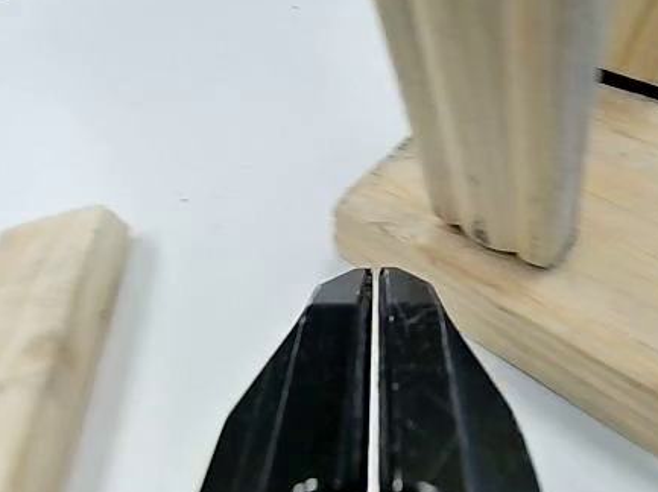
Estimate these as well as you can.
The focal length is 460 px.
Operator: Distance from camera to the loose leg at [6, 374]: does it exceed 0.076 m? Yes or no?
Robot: yes
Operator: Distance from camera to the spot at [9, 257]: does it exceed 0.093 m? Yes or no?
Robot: yes
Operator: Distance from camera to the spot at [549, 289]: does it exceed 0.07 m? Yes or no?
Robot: yes
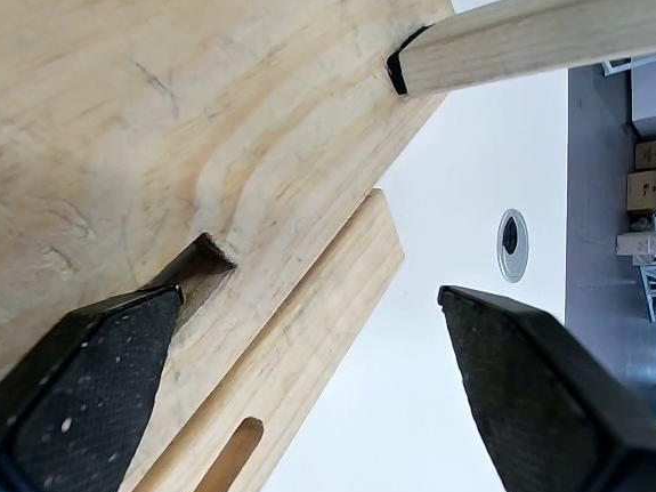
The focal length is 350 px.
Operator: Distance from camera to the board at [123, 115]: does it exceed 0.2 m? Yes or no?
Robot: no
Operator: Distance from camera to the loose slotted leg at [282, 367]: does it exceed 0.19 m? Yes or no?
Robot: no
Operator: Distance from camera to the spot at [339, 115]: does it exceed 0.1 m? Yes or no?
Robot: yes
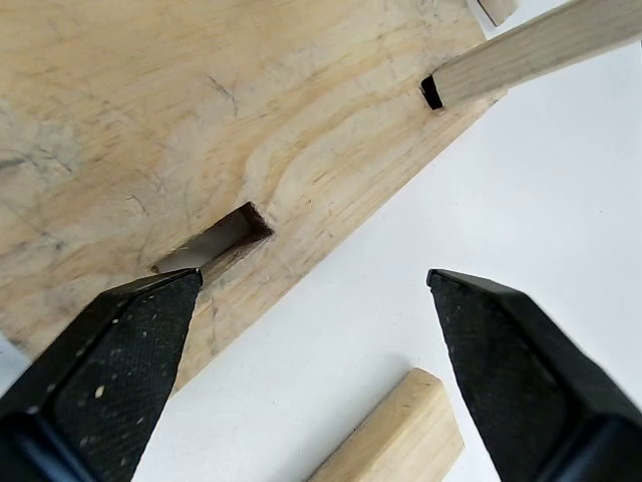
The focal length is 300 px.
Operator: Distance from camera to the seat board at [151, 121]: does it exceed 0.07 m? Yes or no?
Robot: yes
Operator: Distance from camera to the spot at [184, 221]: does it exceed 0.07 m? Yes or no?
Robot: yes
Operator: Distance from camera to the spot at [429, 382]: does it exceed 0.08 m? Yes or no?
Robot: yes
